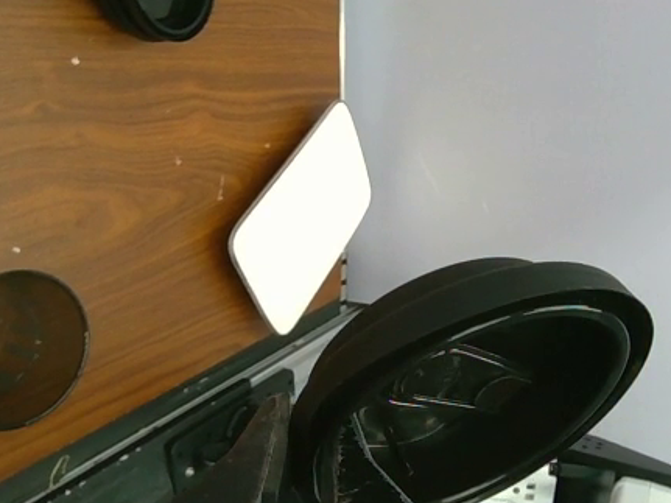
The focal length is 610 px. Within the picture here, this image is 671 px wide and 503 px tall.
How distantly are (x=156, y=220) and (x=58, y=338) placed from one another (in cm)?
17.5

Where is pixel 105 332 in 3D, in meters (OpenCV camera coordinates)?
(-0.187, 0.066, 0.489)

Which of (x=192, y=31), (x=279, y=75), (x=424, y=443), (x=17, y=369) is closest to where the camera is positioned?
(x=424, y=443)

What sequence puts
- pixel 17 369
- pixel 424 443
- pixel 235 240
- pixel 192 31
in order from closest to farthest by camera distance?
pixel 424 443
pixel 17 369
pixel 192 31
pixel 235 240

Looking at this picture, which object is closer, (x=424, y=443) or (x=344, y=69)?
(x=424, y=443)

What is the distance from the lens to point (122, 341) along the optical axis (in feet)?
1.66

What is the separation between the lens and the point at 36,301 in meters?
0.37

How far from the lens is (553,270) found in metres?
0.12

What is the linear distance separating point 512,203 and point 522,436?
23.86 inches

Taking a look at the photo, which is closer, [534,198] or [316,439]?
[316,439]

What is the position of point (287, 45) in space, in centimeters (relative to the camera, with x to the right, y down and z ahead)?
(-5.1, -21.5, 65.5)

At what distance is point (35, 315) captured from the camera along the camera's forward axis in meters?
0.38

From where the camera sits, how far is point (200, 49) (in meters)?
0.55

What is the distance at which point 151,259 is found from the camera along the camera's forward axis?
525mm

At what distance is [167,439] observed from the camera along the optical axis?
557 mm

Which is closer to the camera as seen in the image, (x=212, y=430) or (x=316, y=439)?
(x=316, y=439)

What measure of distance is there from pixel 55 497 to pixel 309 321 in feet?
1.23

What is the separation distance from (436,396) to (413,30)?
0.68 meters

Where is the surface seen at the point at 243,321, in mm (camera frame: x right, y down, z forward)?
(-98, 75, 644)

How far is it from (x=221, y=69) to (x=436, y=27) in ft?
0.99

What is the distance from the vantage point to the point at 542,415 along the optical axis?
0.544 feet

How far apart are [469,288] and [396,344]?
18 millimetres

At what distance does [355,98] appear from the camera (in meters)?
0.82
